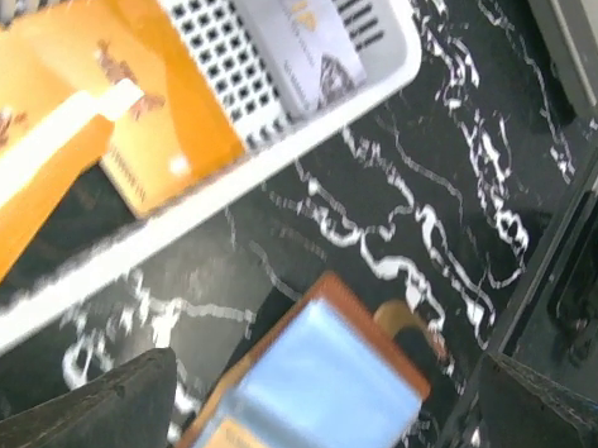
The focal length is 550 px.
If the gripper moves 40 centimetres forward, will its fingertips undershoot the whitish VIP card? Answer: no
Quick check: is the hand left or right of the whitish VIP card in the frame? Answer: right
